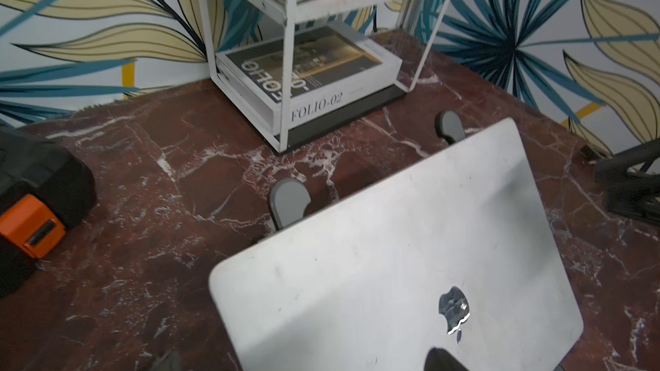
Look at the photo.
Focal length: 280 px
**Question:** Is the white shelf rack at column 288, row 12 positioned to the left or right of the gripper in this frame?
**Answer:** left

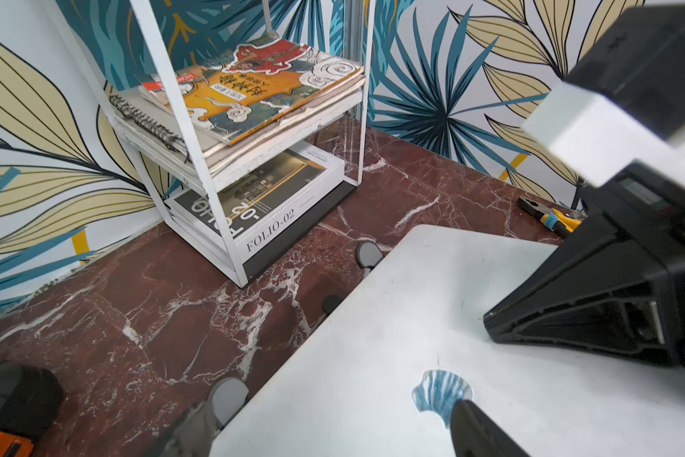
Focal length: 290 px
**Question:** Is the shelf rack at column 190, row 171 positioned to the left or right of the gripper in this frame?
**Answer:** left

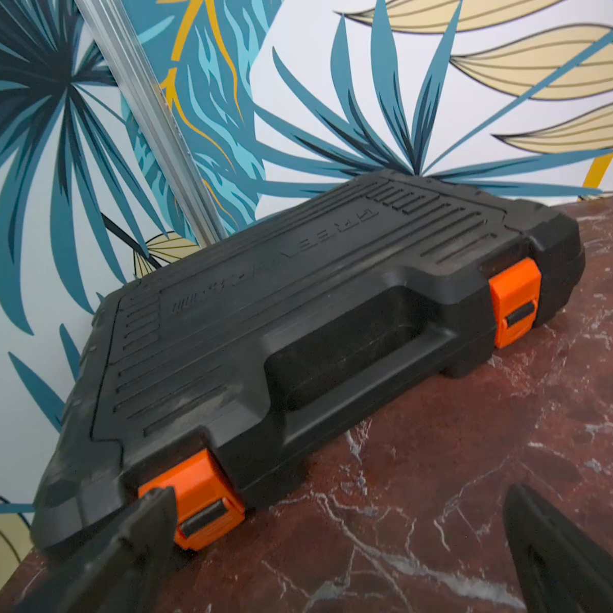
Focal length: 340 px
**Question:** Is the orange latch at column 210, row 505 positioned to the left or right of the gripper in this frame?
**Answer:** left

